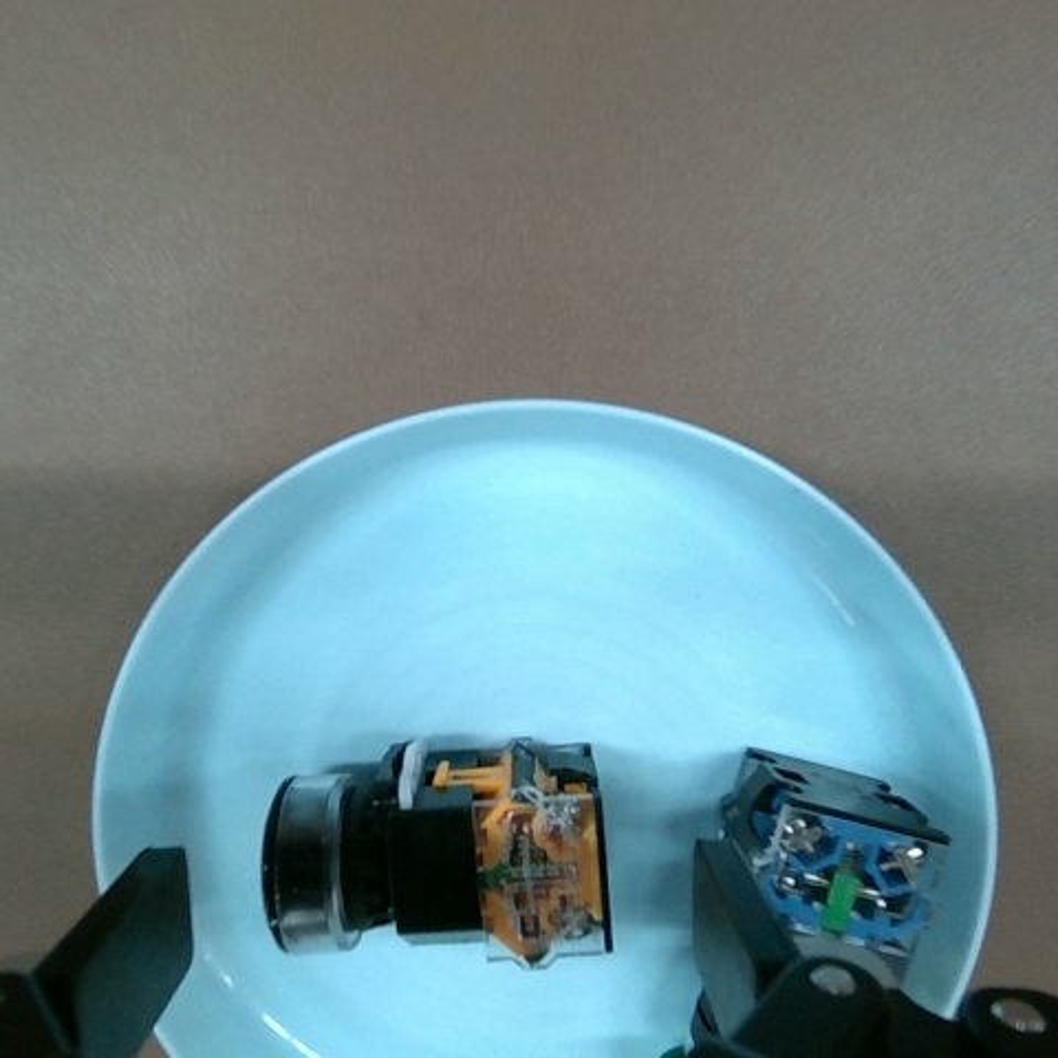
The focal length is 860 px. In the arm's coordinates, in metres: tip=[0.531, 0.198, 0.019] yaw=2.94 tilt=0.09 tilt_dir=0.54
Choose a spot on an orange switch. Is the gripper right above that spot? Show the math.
Orange switch: pixel (452, 873)
Where the gripper would land: (447, 861)
Error right in the picture: about 0.002 m
Error up in the picture: about -0.003 m
Picture right, in the arm's axes = (cos(yaw), sin(yaw)) = (cos(2.94), sin(2.94)) = (-0.980, 0.200)
Picture up, in the arm's axes = (-sin(yaw), cos(yaw)) = (-0.200, -0.980)
Move = error right * picture right + error up * picture up = 0.002 * (-0.980, 0.200) + (-0.003) * (-0.200, -0.980) = (-0.001, 0.003) m
New position = tip + move = (0.531, 0.198) + (-0.001, 0.003) = (0.530, 0.201) m
Length of the move = sqrt((-0.001)^2 + 0.003^2) = 0.003 m
Lined up (within 0.02 m)? 0.003 < 0.02, so yes
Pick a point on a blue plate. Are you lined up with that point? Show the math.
Blue plate: pixel (516, 530)
Where the gripper would land: (447, 861)
Error right in the picture: about 0.013 m
Error up in the picture: about 0.060 m
Picture right, in the arm's axes = (cos(yaw), sin(yaw)) = (cos(2.94), sin(2.94)) = (-0.980, 0.200)
Picture up, in the arm's axes = (-sin(yaw), cos(yaw)) = (-0.200, -0.980)
Move = error right * picture right + error up * picture up = 0.013 * (-0.980, 0.200) + 0.060 * (-0.200, -0.980) = (-0.025, -0.056) m
New position = tip + move = (0.531, 0.198) + (-0.025, -0.056) = (0.506, 0.142) m
Length of the move = sqrt((-0.025)^2 + (-0.056)^2) = 0.061 m
Lined up (within 0.02 m)? 0.061 >= 0.02, so no
